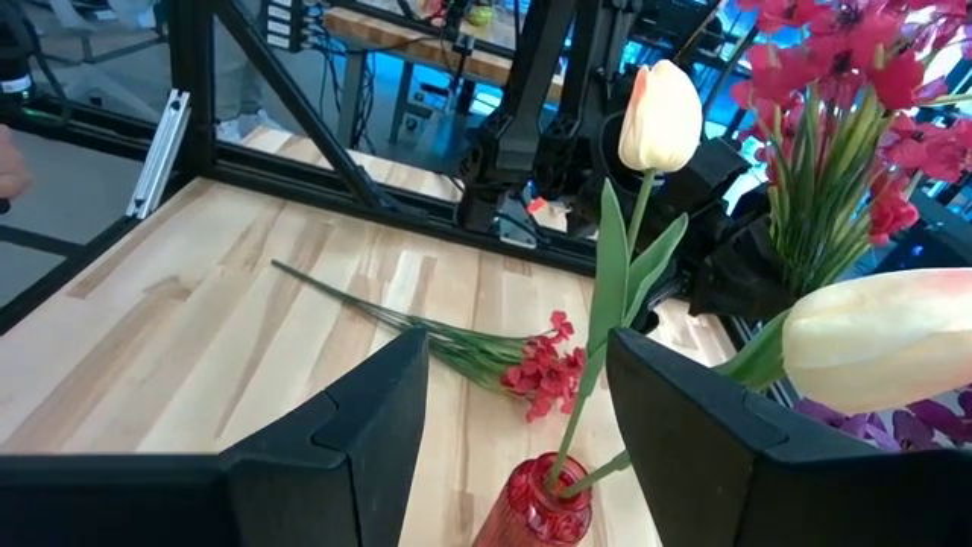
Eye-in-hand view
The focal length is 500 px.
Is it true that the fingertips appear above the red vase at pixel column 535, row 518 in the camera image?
Yes.
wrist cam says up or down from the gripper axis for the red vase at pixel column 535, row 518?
Down, in the image.
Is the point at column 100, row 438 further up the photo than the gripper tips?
No.
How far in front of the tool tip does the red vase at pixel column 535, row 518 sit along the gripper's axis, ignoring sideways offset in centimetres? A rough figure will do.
About 10cm along the axis.
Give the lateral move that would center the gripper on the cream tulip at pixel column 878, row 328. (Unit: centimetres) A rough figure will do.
About 8cm to the right.
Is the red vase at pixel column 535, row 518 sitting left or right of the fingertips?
I'd say right.
